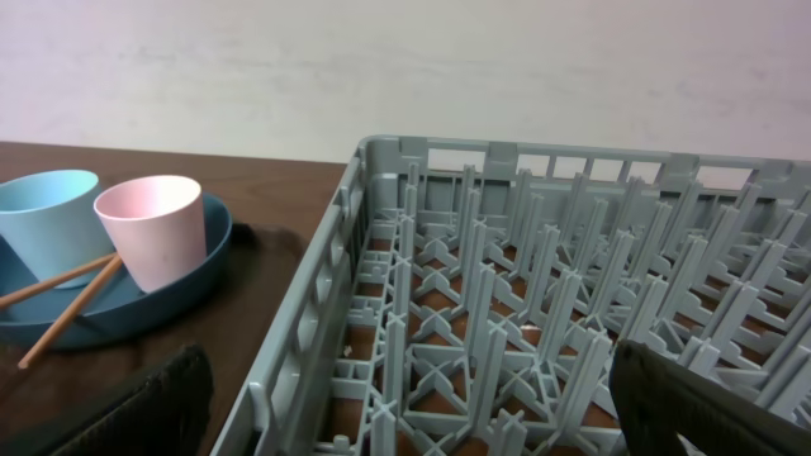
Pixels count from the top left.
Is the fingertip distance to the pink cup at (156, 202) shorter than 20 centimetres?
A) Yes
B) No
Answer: B
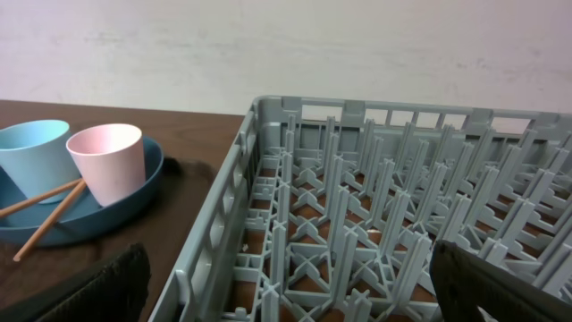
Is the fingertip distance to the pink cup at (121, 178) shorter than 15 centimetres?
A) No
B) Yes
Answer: A
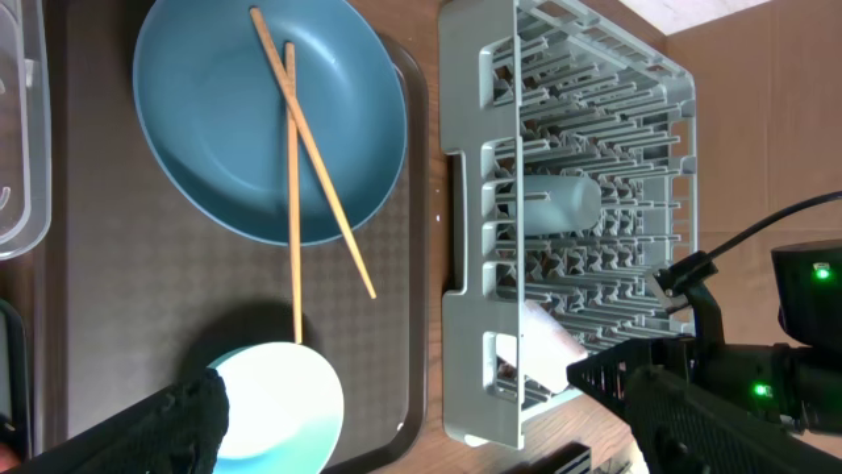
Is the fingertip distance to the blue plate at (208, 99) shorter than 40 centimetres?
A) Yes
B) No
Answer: A
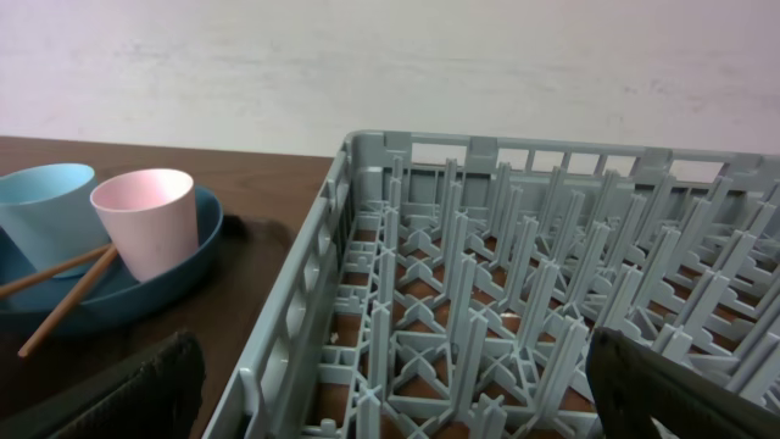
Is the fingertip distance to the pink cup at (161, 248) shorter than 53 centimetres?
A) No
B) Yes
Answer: B
